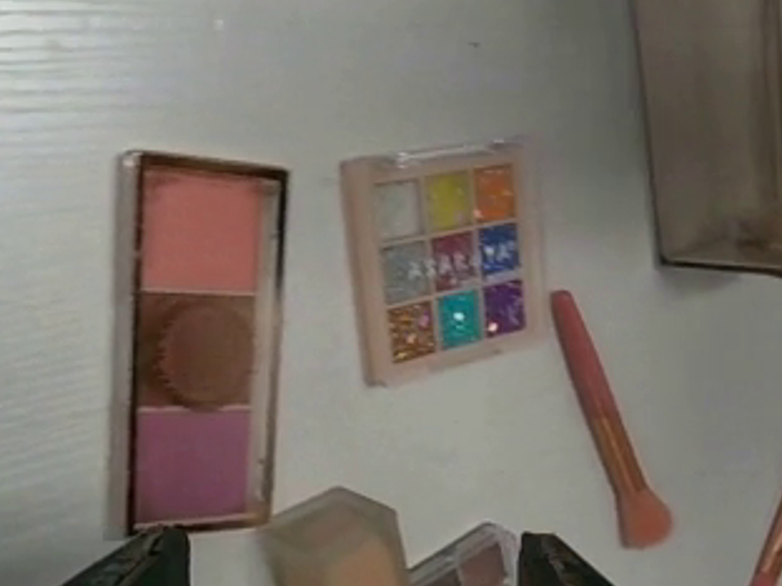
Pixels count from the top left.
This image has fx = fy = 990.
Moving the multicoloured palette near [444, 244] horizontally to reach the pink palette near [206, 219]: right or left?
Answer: left
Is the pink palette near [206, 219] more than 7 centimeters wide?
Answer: no
